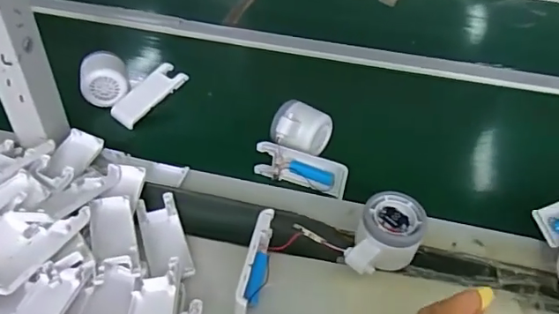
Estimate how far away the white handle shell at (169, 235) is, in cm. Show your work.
Opposite edges: (164, 192), (187, 277)
Real size ~ 8.4 cm
Size in pixels = sqrt((187 - 164)**2 + (277 - 192)**2) = 88 px
Focal length ~ 500 px
Depth = focal length * real size / size in pixels = 500 * 8.4 / 88 = 47.7 cm
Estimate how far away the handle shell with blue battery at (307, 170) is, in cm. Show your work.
Opposite edges: (256, 148), (347, 177)
Real size ~ 10.7 cm
Size in pixels = sqrt((347 - 256)**2 + (177 - 148)**2) = 96 px
Depth = focal length * real size / size in pixels = 500 * 10.7 / 96 = 55.7 cm
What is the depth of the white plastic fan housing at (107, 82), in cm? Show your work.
Opposite edges: (104, 50), (104, 107)
Real size ~ 7.6 cm
Size in pixels = 107 - 50 = 57 px
Depth = focal length * real size / size in pixels = 500 * 7.6 / 57 = 66.7 cm
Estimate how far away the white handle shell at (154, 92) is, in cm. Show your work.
Opposite edges: (114, 118), (173, 65)
Real size ~ 10.4 cm
Size in pixels = sqrt((173 - 114)**2 + (118 - 65)**2) = 79 px
Depth = focal length * real size / size in pixels = 500 * 10.4 / 79 = 65.8 cm
